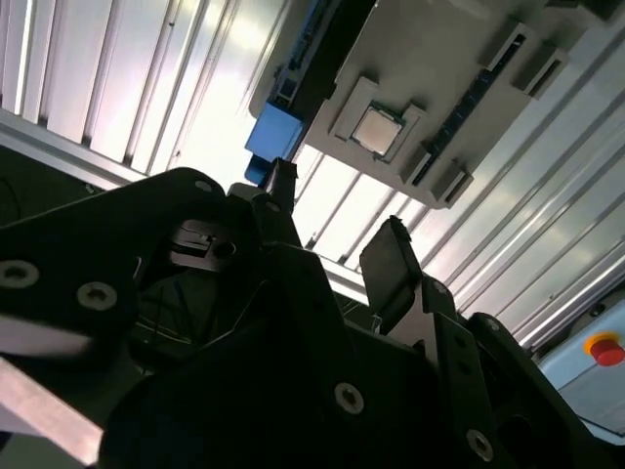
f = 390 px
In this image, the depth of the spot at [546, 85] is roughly 11.6 in.
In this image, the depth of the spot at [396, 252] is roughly 5.3 in.
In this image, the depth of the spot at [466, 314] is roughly 18.2 in.
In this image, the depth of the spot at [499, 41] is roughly 11.5 in.
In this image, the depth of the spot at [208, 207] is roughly 3.9 in.
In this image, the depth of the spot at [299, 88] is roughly 7.2 in.
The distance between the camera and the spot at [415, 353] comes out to 3.6 in.
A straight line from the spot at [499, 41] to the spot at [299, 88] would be 7.9 in long.
